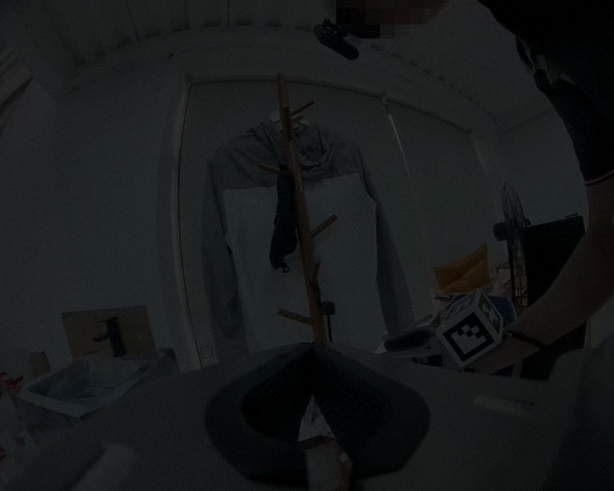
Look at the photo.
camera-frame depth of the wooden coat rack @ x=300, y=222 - 45 cm.
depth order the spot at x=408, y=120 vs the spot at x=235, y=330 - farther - The spot at x=408, y=120.
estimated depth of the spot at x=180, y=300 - 81 cm.
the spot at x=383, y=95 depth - 148 cm.
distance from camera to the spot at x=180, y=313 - 78 cm.
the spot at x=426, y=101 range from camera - 161 cm.
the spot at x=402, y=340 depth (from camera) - 27 cm.
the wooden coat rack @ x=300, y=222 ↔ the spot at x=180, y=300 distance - 79 cm.
